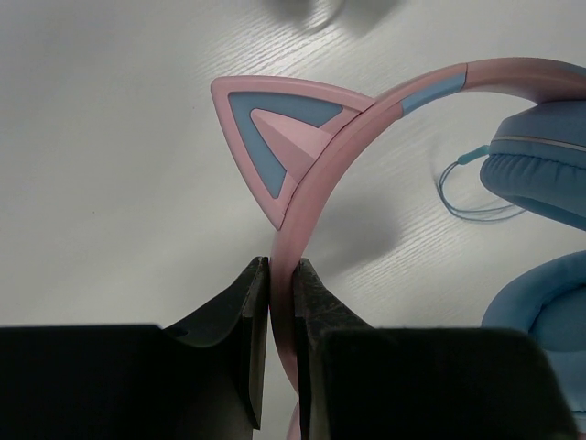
I'd like to know which is nearer the camera: the surface at x=326, y=190 or the surface at x=73, y=16. Answer: surface at x=326, y=190
I'd like to know which is nearer the camera: the surface at x=548, y=69 or the surface at x=437, y=196. Answer: surface at x=548, y=69
From the camera's point of view, is the surface at x=374, y=260 more than 70 centimeters away? Answer yes or no. Answer: No
How far does the camera sit from the surface at x=349, y=67? Report lengths in cm. Number only. Answer: 28.2
please estimate depth for the surface at x=403, y=301
Report lengths in cm. Number only. Answer: 31.2
